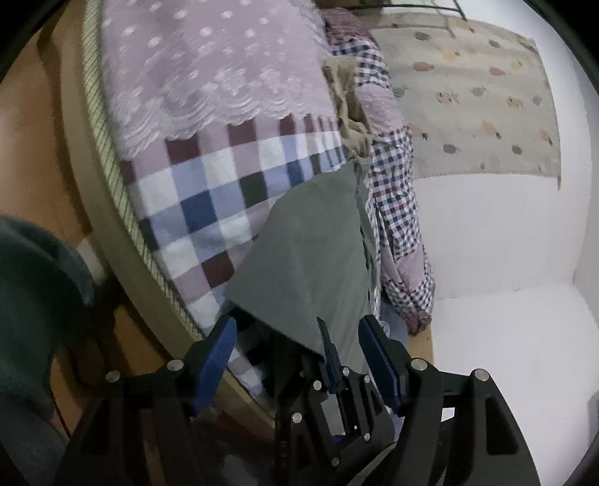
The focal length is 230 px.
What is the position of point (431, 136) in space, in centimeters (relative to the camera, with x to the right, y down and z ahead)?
(88.4, -79.7, 114.4)

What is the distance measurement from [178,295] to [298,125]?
187 millimetres

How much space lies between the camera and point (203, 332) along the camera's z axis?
0.582 ft

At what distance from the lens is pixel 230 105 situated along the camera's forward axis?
139 mm

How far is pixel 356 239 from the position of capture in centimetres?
35.4

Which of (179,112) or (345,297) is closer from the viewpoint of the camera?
(179,112)

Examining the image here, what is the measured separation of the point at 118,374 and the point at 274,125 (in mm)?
200

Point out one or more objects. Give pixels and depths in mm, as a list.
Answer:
- grey-green garment (311, 243): 220 mm

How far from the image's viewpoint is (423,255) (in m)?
1.305

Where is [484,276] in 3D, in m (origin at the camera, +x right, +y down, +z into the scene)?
(1.627, 0.146, 1.479)

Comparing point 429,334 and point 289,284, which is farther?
point 429,334

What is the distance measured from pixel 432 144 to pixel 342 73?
1177mm

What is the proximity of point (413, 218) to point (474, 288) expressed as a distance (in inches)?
46.93

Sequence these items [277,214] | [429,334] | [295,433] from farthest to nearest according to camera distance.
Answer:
[429,334] > [277,214] > [295,433]

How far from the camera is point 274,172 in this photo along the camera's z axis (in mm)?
185

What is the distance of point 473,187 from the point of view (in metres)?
1.194

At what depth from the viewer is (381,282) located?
1.294 metres

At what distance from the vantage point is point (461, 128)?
102.3cm
